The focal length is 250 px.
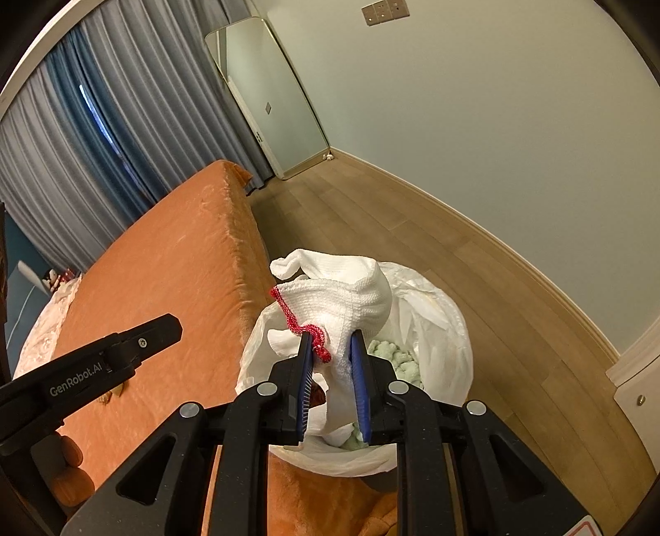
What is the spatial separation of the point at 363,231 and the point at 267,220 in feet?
2.24

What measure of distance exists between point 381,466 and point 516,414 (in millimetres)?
619

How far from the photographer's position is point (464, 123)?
64.3cm

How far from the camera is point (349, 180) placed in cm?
155.3

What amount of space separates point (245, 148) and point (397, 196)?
4.049 ft

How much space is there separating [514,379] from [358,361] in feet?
2.47

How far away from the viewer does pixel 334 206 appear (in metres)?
1.41

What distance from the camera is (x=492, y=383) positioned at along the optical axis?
0.59 metres

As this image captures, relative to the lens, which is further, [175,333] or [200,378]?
[200,378]

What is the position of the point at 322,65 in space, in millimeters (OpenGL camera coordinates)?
(-54, 1246, -1127)

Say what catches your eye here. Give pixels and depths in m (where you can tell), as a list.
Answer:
- bin [454, 330]: 0.230 m
- mirror [267, 95]
- white cabinet [635, 391]

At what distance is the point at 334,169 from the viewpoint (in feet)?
5.70

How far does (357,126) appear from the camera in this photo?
1.31m

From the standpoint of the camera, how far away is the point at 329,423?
120 millimetres

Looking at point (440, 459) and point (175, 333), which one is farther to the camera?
point (175, 333)

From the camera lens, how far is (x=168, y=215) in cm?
95.6

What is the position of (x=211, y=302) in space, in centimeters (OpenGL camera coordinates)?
(-22.8, -4.8, -44.4)

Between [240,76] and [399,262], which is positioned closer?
[399,262]
